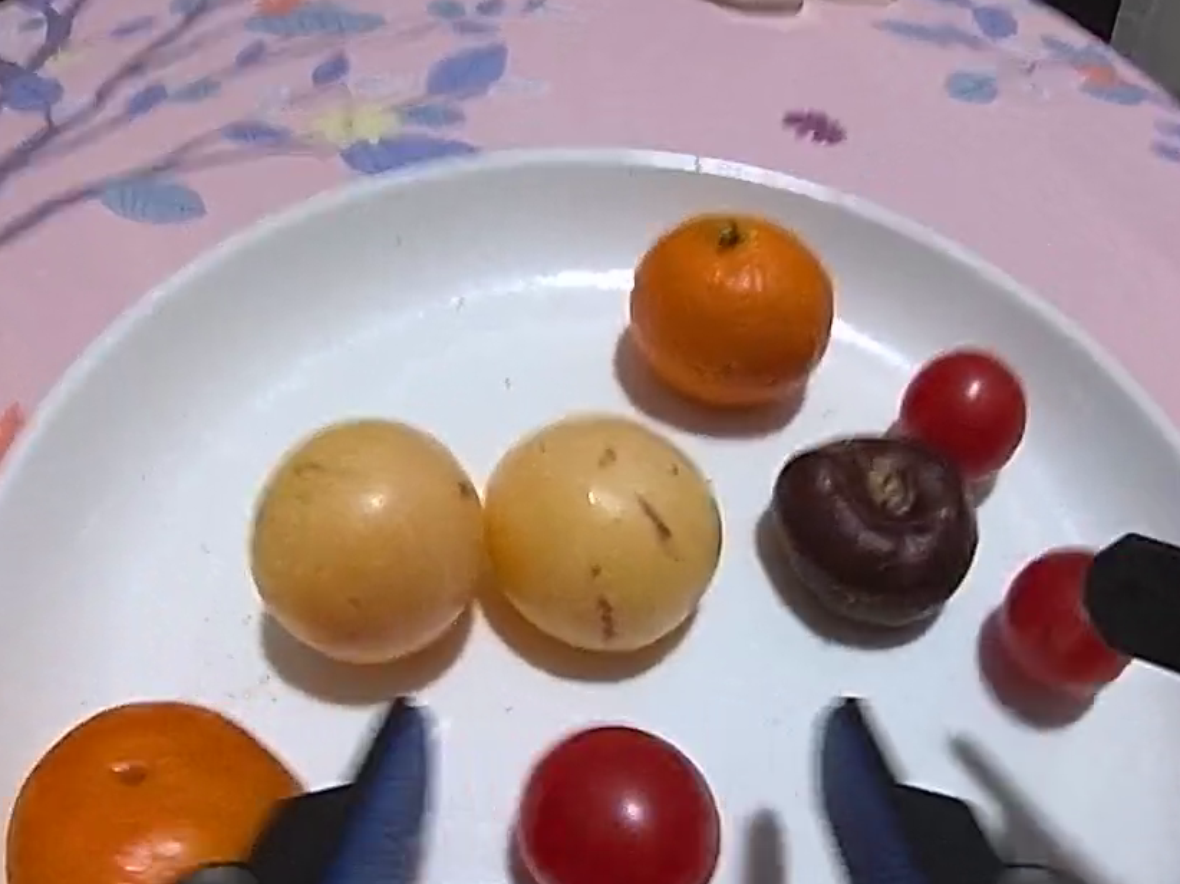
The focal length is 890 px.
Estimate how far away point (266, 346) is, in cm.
18.3
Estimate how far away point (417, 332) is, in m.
0.20
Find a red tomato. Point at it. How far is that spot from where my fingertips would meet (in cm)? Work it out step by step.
Where the fingertips would meet: pixel (619, 732), depth ≈ 13.1 cm
Red tomato: pixel (615, 828), depth ≈ 11.4 cm
Ahead = object depth − fingertip depth = 11.4 − 13.1 = -1.7 cm
Right of the fingertips ≈ -0.1 cm
Down from the fingertips ≈ 0.9 cm
Straight-line distance = √(ahead² + right² + down²) = √((-1.7)² + (-0.1)² + 0.9²) = 1.9 cm
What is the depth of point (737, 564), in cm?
18.0
